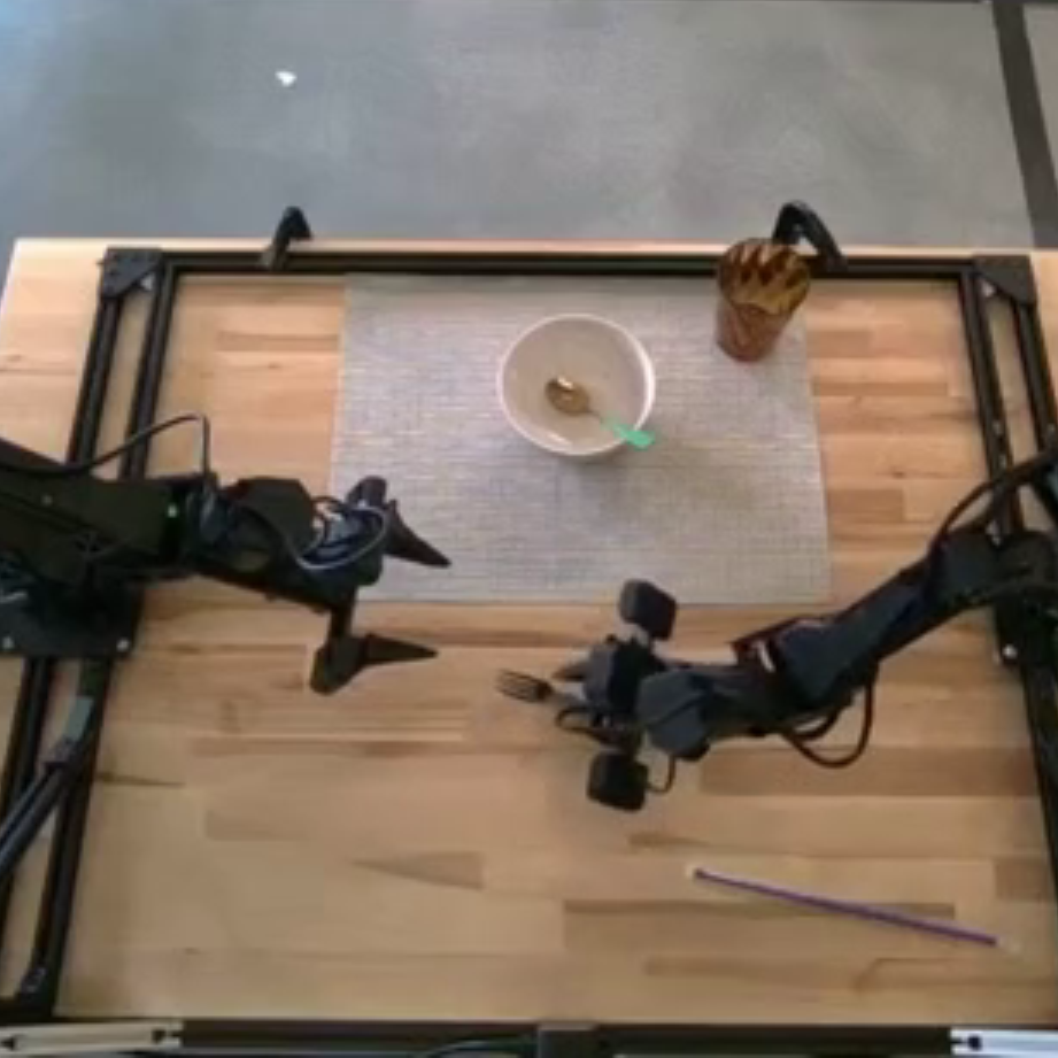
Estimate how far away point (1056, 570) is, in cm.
90.6
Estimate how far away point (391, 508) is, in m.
0.952
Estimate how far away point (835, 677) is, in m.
0.808
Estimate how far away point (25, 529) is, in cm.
88.9
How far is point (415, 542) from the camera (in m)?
0.957
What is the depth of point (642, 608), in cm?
94.3
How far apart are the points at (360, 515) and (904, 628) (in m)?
0.413
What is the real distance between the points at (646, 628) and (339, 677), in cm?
26.5
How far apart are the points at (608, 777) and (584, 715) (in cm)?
6.8
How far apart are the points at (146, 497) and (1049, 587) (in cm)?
63.6
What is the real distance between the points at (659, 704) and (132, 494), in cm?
42.5
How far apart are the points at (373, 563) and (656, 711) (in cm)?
24.3
